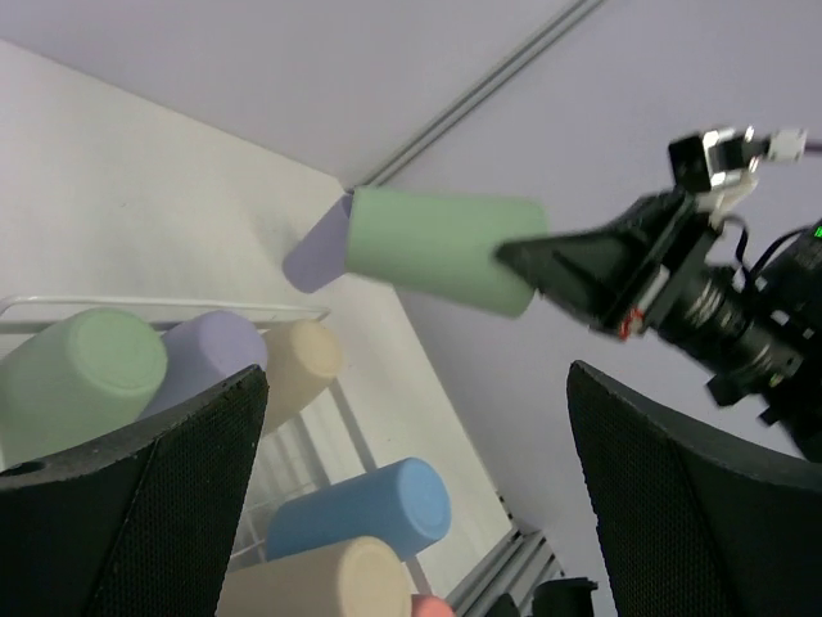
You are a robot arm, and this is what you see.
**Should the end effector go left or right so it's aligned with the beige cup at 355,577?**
left

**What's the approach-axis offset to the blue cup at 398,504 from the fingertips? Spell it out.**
three centimetres

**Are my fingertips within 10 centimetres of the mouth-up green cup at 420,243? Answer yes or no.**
no

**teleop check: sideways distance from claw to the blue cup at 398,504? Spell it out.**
left by one centimetre

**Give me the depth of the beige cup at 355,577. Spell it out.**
twenty-seven centimetres

